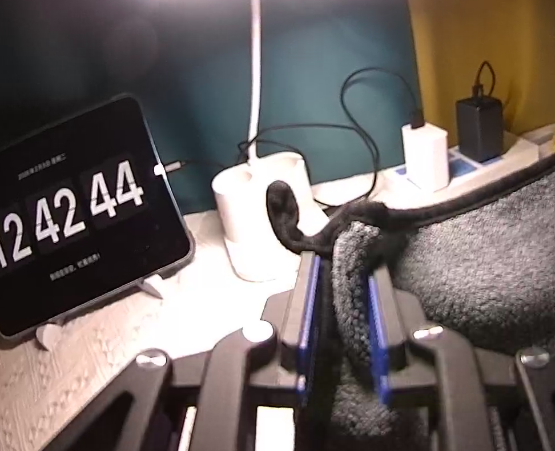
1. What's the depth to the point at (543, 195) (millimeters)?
Approx. 119 millimeters.
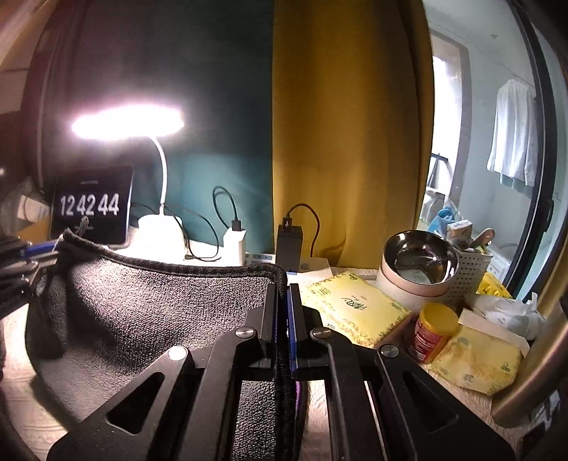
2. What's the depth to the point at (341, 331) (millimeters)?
Approx. 218 millimeters.
